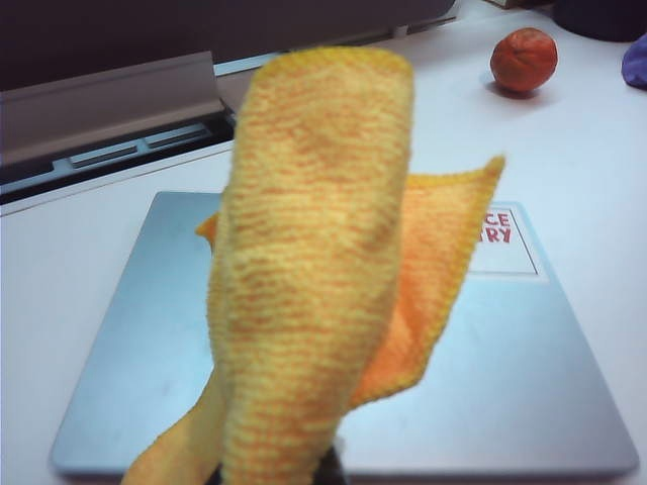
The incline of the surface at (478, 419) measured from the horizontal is 0 deg.
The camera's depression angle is 45 deg.
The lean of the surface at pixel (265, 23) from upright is 6 deg.
